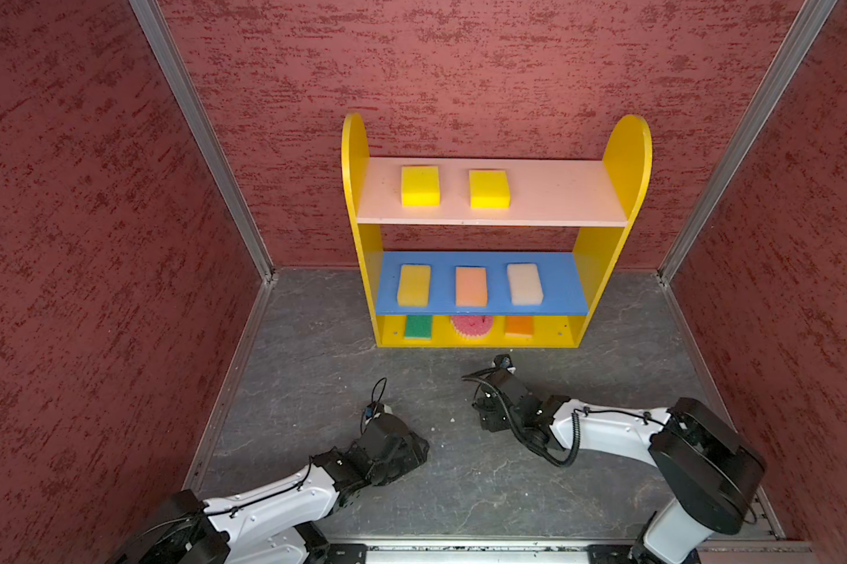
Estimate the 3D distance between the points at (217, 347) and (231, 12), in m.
0.708
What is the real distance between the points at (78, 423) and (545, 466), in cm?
81.5
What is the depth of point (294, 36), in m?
0.797
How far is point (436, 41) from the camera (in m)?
0.797
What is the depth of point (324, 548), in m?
0.672
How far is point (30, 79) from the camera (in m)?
0.563
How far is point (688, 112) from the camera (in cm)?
91.7
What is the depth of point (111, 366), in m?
0.696
